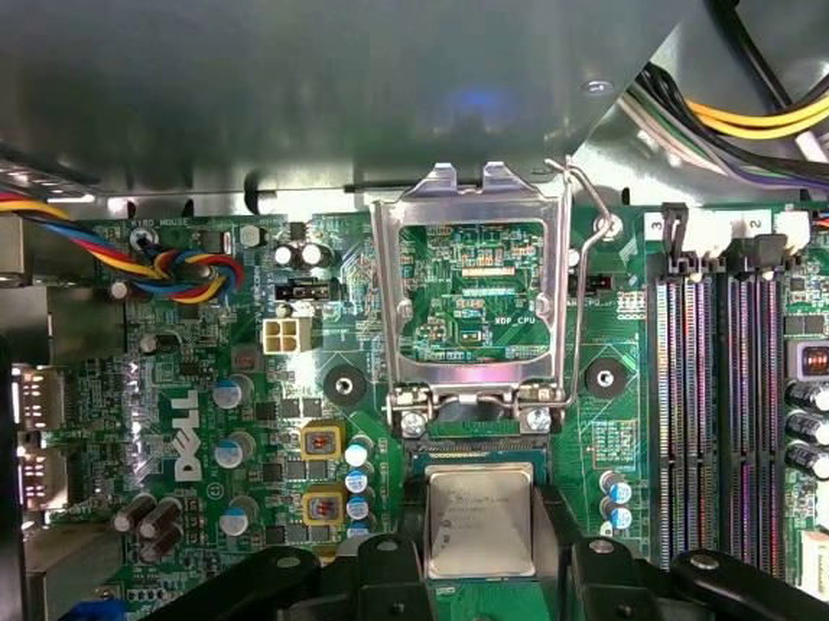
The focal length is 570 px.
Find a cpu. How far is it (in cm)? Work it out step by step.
Location: (483, 522)
Endpoints: (478, 464), (480, 577)
Apparent size = sqrt((480 - 478)^2 + (577 - 464)^2) = 113 px
True size: about 3.2 cm
Distance from the camera = focal length * true size / apparent size = 570 * 3.2 / 113 = 16.1 cm
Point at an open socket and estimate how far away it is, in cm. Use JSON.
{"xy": [471, 373], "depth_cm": 16.3}
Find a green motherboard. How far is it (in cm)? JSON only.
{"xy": [202, 397], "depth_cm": 16.5}
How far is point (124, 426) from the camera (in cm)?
16.6
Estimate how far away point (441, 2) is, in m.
0.067
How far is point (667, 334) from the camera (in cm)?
16.4
